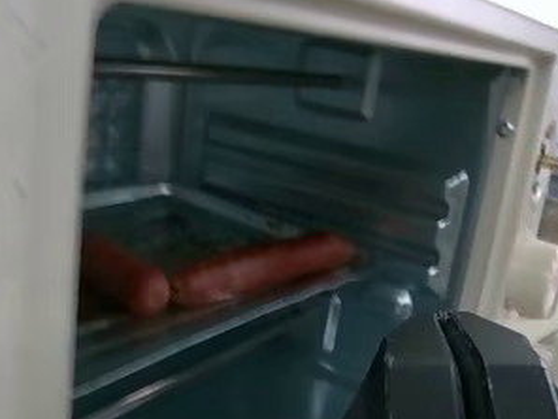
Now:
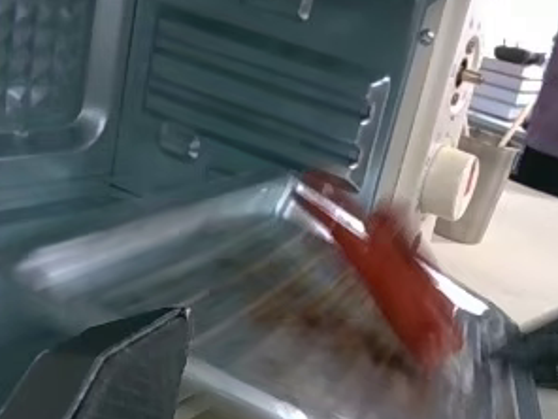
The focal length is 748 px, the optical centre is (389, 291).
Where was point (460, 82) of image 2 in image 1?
[539, 169]
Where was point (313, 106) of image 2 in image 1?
[386, 210]
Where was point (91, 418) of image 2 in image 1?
on the gripper
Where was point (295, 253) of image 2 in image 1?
hidden
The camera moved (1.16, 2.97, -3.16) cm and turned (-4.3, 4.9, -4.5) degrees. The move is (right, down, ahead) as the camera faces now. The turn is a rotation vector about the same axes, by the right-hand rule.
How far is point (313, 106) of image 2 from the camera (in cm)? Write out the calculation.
In image 1: (386, 210)
Lens distortion: small
With the camera's turn undone = (386, 210) rotated by (4.3, -4.9, 4.5) degrees = (330, 150)
Disparity in y = 150 − 106 = 44 px
Pixels from centre = 150 − 291 = -141 px
Depth = (focal length × move down − pixels from centre × move ahead) / disparity = (748 × 2.97 − (-141) × (-3.16)) / 44 = (2221.56 − 445.56) / 44 = 1776 / 44 = 40.4 cm
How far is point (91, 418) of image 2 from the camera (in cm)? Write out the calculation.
In image 1: it moves with the camera, so can't triangulate
Depth by eye ≈ 6.9 cm
